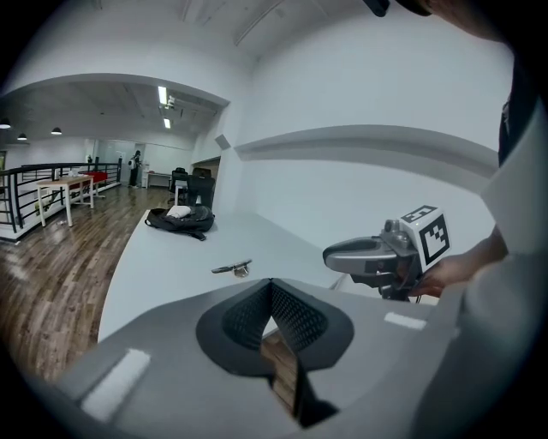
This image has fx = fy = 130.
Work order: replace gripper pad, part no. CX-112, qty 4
[request] Calculate the distance from the black bag at <177, 222> to the point at <157, 166>.
[reply] 5.78m
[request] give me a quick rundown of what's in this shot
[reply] A gripper's jaws fill the foreground over a long white tabletop, with a dark bag and a small slim item lying on it. On the right, a hand holds another gripper-like device with a black-and-white marker cube on it. The background is an open office-like space with white walls, a black railing and some tables.
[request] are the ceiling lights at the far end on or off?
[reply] They're on.
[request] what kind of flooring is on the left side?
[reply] Dark wood-look planks.
[request] Depth estimate for the point at <188, 189>, please.
[reply] 2.12m
[request] How far into the scene is the black bag at <177, 222>, counting from the camera?
[reply] 0.56m
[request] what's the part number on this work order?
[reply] The part number is CX-112.
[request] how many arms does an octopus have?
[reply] An octopus has eight arms.
